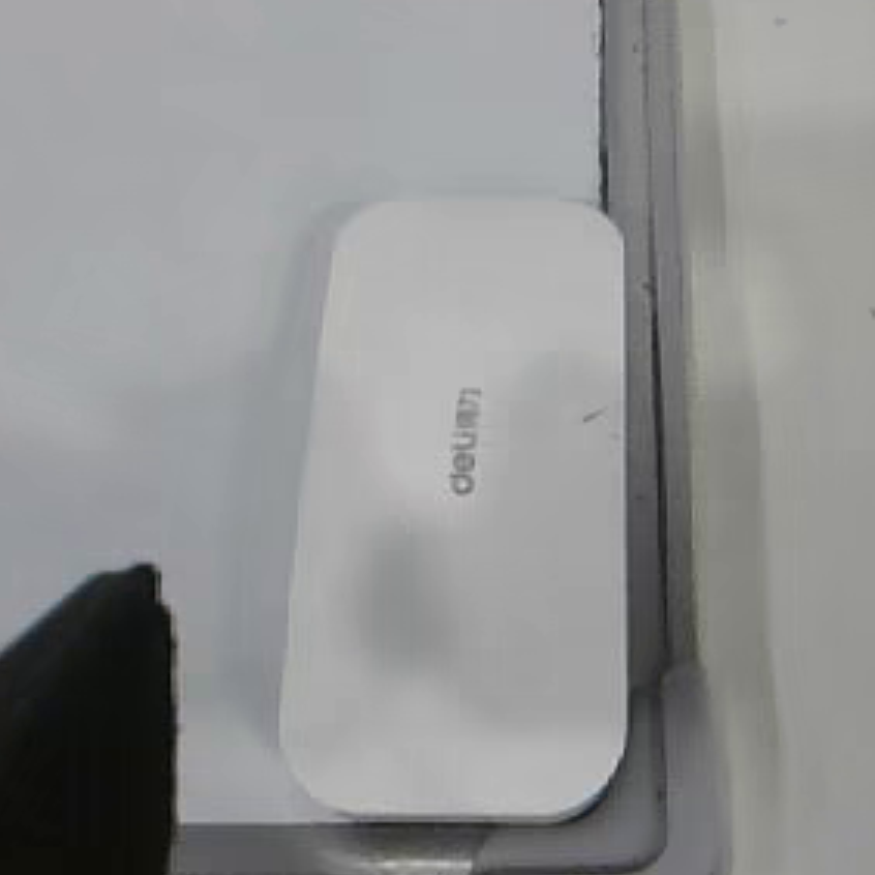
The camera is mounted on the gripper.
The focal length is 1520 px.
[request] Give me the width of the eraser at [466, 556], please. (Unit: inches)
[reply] In reality, the eraser at [466, 556] is 2.3 in wide.
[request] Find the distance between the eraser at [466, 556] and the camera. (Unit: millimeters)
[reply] The distance between the lens and the eraser at [466, 556] is 273 mm.
